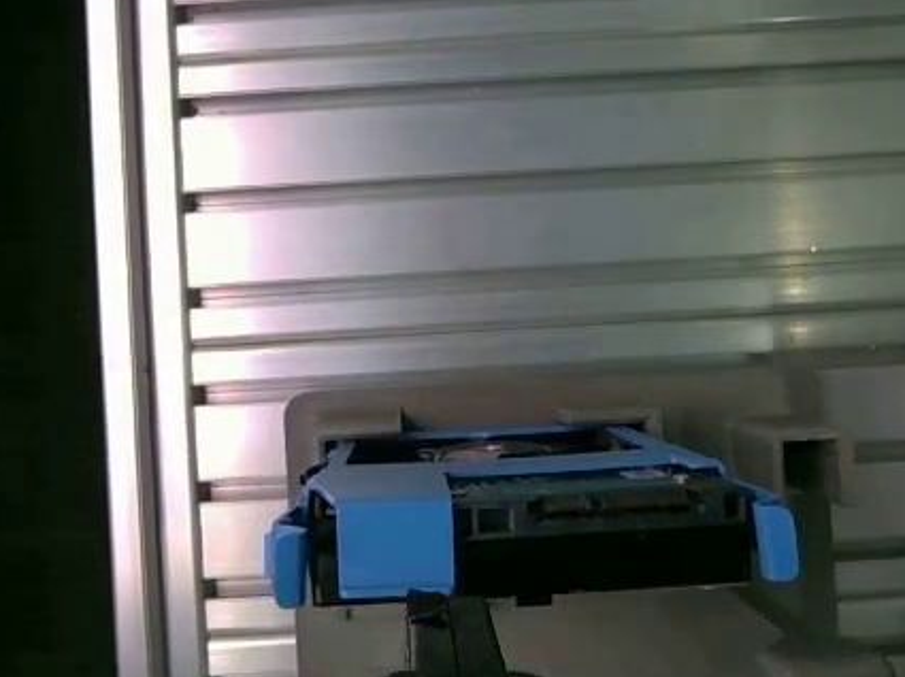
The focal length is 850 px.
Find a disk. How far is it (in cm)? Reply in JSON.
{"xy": [537, 512], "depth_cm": 19.1}
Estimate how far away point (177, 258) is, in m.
0.348
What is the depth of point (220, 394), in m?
0.349
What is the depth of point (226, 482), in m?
0.347
